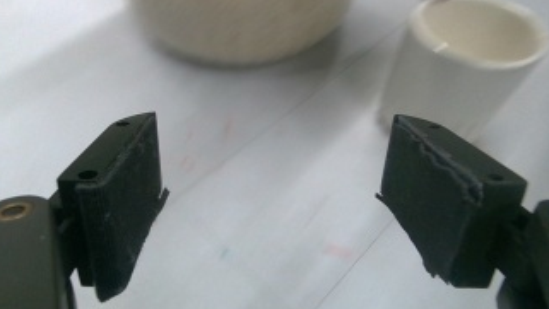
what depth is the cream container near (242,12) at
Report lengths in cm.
approx. 21.6 centimeters
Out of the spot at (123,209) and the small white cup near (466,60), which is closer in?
the spot at (123,209)
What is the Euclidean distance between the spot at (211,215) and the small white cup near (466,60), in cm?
approx. 14.4 centimeters
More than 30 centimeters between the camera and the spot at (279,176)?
nope
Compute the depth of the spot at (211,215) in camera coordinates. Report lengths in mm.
approx. 196 millimeters
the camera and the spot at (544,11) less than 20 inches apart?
yep
